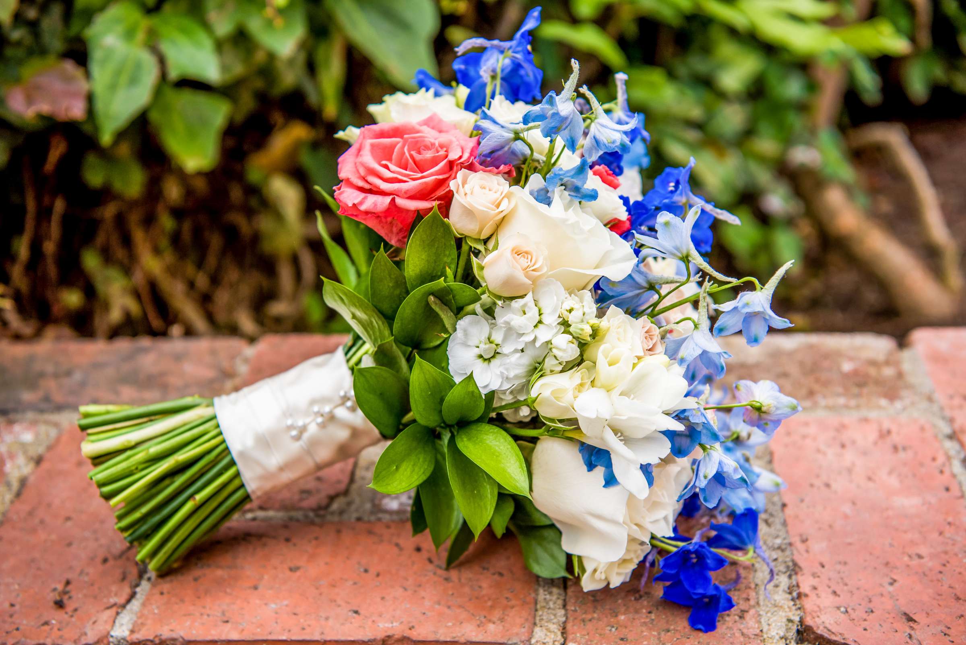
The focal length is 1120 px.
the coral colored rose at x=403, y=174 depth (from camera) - 50 centimetres
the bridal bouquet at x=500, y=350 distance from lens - 49 centimetres
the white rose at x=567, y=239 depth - 49 centimetres
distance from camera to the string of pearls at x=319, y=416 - 57 centimetres
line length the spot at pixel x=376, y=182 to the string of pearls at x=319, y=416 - 14 centimetres
